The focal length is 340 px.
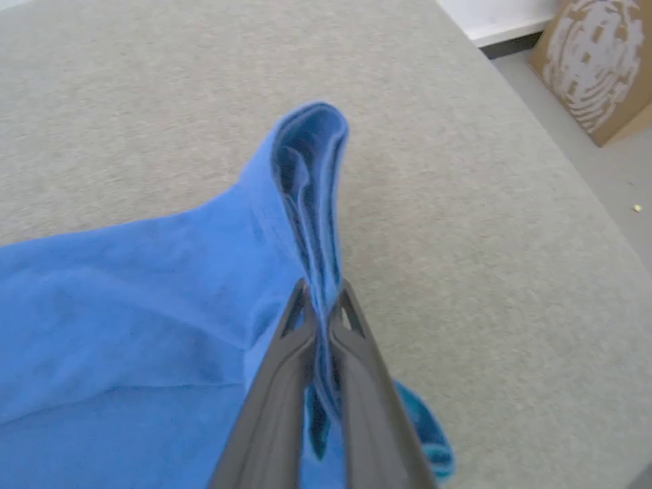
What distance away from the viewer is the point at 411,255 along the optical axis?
0.171 meters

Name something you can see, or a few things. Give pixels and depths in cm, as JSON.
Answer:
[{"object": "cardboard box", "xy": [629, 54], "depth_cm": 50.6}]

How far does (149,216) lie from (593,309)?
0.765ft

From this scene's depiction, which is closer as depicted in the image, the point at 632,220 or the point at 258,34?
the point at 258,34

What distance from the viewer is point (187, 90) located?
0.683 feet

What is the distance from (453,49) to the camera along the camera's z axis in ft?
0.785

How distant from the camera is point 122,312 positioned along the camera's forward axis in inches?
5.63

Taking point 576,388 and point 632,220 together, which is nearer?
point 576,388

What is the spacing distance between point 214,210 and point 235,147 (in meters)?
0.048

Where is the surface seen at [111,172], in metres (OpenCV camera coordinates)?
(-0.121, -0.040, 0.185)

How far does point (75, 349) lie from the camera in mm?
138

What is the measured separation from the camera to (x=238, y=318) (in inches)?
5.89

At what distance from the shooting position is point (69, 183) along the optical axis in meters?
0.183

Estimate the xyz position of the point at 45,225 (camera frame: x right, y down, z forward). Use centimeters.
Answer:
(-15.0, -1.0, 17.3)

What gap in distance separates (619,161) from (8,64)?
868 mm

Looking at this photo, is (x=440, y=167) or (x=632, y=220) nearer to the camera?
(x=440, y=167)

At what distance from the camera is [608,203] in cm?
58.4

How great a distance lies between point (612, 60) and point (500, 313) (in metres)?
0.633
